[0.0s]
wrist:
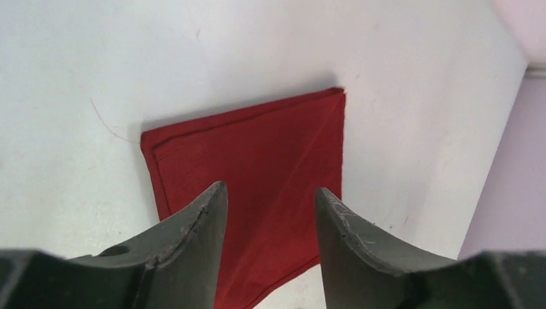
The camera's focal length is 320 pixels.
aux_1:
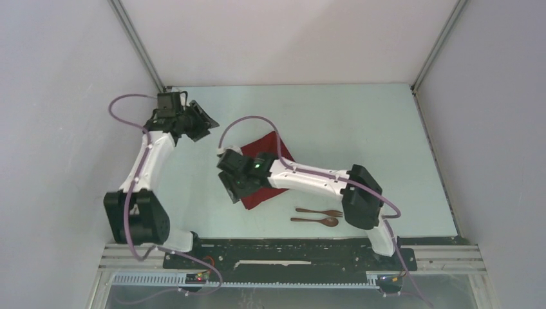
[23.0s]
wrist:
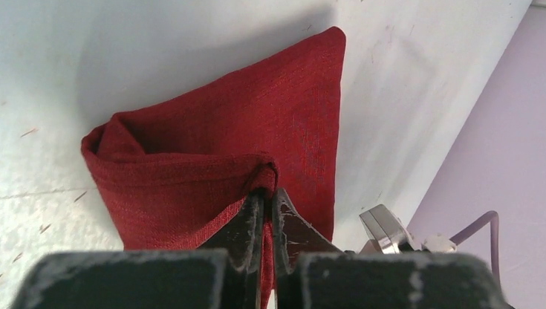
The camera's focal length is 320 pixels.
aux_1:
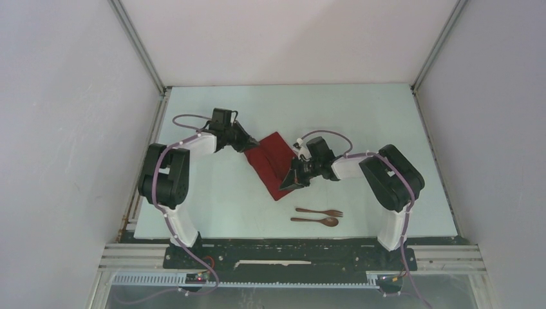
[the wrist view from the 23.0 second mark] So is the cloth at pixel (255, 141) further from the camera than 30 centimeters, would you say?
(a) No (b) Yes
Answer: a
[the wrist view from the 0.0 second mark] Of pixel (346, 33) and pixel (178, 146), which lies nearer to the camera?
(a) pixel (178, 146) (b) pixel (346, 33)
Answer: a
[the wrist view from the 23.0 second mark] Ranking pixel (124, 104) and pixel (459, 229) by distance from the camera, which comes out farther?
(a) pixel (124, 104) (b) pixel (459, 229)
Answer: b
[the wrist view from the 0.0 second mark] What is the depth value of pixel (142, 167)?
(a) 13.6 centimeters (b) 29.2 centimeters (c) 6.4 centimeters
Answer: b
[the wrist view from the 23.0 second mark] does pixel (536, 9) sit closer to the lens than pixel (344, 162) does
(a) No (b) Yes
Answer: a
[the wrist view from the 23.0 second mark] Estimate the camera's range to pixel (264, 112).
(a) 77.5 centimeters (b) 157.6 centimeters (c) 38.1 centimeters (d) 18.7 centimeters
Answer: d
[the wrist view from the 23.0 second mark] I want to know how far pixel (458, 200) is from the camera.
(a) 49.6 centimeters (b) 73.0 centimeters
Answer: b
